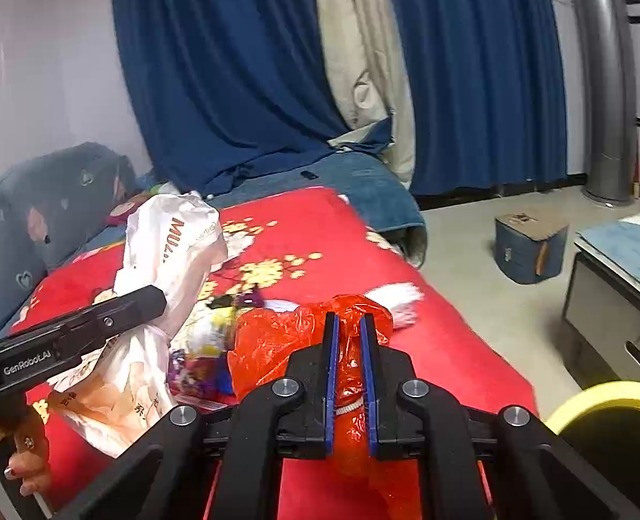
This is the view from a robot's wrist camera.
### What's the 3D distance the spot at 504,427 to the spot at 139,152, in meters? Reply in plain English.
Going straight from the spot at 504,427 to the spot at 139,152 covers 2.173 meters.

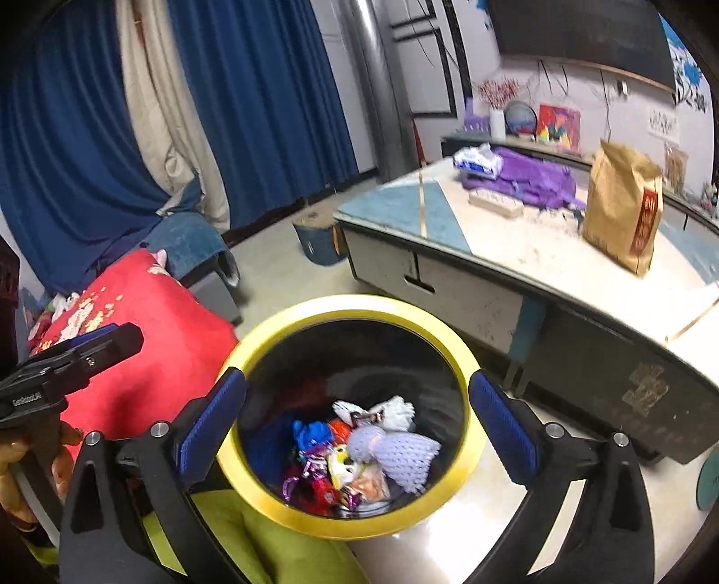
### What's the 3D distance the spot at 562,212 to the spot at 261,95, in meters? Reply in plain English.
Going straight from the spot at 562,212 to the spot at 261,95 covers 1.962 meters.

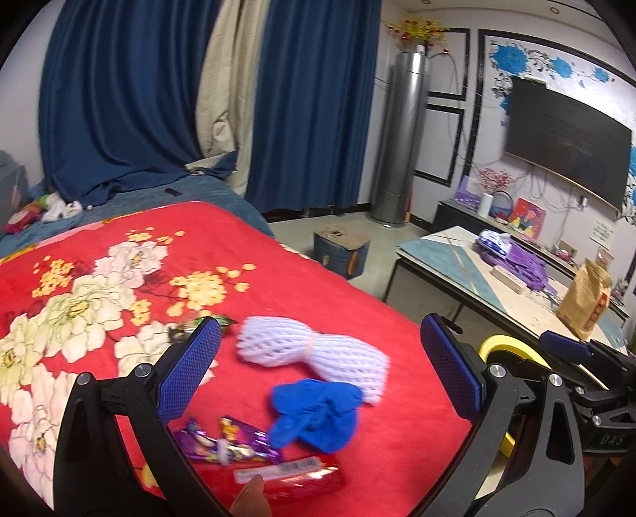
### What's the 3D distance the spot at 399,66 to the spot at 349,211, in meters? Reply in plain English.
Going straight from the spot at 399,66 to the spot at 349,211 covers 1.622 meters.

